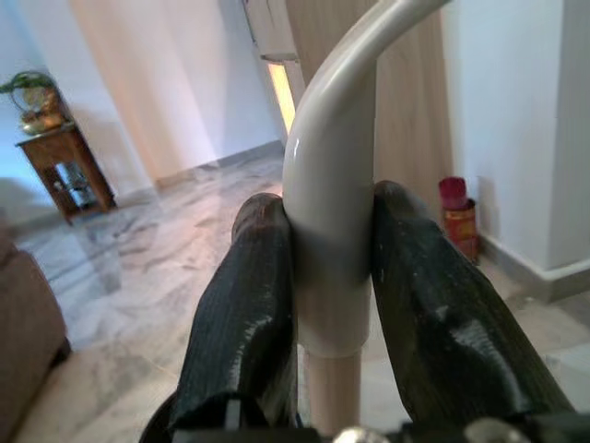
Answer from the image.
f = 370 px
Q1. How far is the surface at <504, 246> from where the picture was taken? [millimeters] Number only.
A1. 1117

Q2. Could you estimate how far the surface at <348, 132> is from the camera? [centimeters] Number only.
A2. 7.2

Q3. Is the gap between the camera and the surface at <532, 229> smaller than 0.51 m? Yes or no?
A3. No

